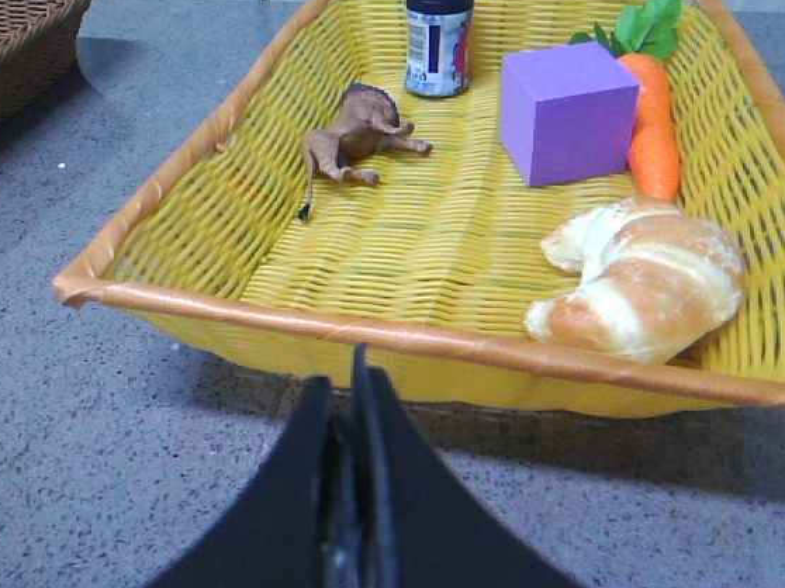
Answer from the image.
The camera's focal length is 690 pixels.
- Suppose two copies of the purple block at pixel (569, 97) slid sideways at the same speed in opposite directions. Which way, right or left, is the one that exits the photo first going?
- right
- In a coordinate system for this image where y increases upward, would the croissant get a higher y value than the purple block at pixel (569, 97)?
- no
